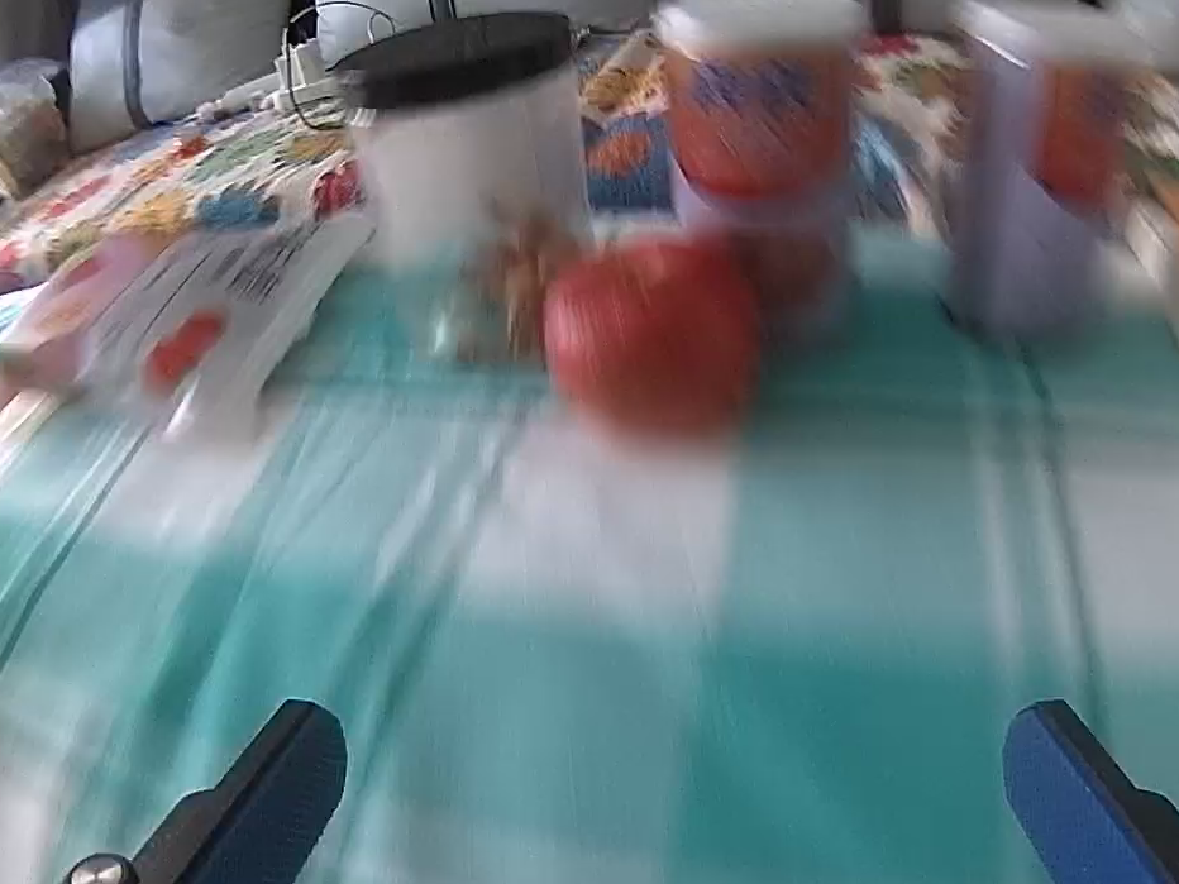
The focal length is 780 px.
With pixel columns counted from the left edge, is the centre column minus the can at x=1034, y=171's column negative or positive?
Negative
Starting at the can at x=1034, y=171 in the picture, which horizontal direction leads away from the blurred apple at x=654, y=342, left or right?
Right
